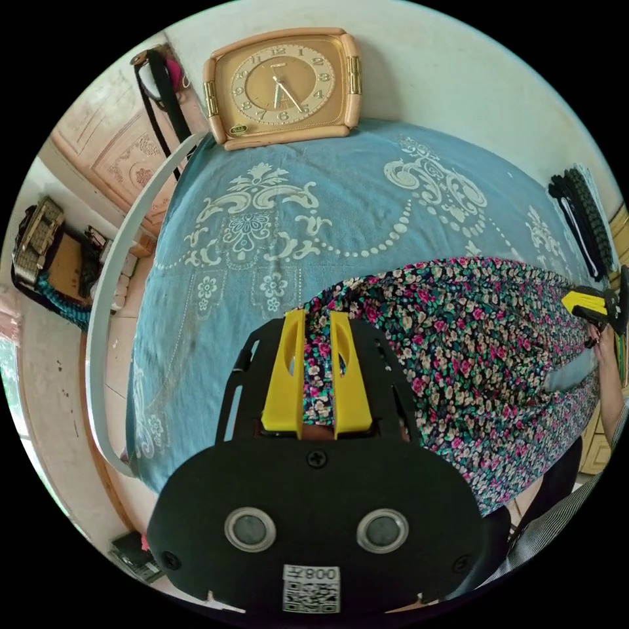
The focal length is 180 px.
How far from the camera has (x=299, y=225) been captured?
0.345 metres

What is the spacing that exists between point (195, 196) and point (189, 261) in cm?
25.5

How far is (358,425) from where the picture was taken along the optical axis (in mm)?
62

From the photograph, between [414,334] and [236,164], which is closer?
[414,334]

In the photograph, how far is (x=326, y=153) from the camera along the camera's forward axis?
40.4 centimetres

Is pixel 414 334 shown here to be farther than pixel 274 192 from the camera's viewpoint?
No

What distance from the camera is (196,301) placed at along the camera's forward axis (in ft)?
1.073

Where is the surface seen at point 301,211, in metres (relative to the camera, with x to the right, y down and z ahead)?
(-0.035, -0.229, 0.353)

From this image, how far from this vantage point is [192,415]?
274 mm

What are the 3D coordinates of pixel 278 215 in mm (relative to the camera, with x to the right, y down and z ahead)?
(-85, -223, 357)

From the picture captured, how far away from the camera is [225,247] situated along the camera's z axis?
1.147ft

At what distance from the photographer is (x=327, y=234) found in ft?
1.096

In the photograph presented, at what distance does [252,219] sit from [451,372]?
1.616 feet

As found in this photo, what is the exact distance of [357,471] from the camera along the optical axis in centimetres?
4.3

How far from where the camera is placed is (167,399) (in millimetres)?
284

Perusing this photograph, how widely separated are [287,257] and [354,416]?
12.34 inches

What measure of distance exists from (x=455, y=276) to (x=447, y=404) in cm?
21.4

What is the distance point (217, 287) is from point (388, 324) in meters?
0.319

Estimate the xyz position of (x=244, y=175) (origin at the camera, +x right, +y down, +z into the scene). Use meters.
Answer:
(-0.208, -0.409, 0.407)

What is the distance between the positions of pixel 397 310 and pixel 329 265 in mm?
139
